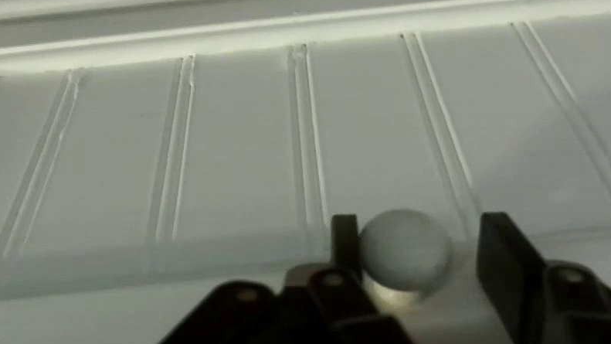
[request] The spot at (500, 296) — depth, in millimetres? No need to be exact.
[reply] about 142 millimeters
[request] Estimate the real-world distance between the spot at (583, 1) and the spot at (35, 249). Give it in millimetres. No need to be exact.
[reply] about 272 millimeters
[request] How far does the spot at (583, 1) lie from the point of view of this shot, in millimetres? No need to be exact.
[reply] about 279 millimeters
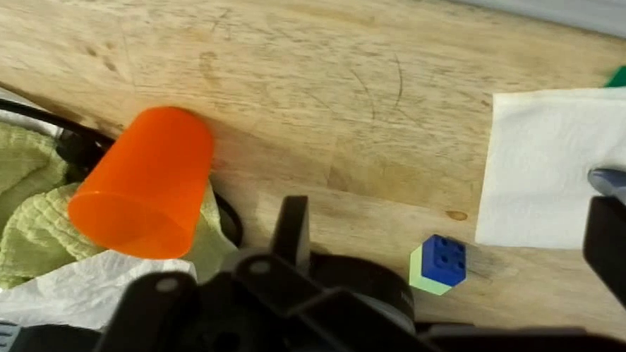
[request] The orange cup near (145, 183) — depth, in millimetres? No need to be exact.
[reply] about 316 millimeters
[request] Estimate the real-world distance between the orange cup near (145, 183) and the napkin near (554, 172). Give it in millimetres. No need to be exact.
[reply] about 265 millimeters
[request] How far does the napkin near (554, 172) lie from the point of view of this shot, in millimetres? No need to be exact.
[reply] about 342 millimeters
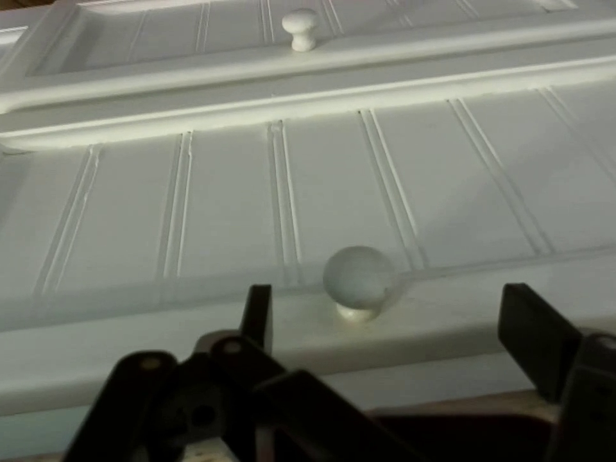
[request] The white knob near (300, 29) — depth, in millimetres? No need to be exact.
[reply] about 316 millimeters
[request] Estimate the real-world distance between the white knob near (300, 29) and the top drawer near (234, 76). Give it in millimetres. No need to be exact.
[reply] about 54 millimeters
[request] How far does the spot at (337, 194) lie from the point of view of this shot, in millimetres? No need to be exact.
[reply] about 244 millimeters
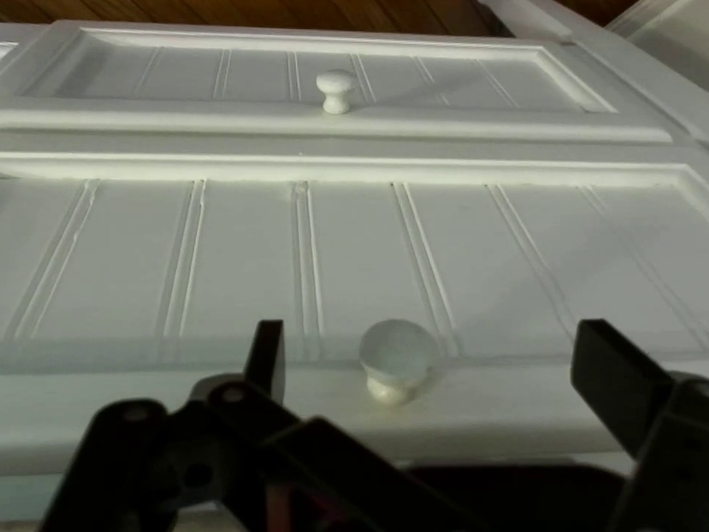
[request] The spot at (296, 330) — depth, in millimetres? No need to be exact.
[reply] about 217 millimeters
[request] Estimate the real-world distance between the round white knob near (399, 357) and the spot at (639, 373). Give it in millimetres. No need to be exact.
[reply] about 69 millimeters
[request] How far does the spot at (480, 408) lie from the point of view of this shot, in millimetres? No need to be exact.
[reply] about 189 millimeters
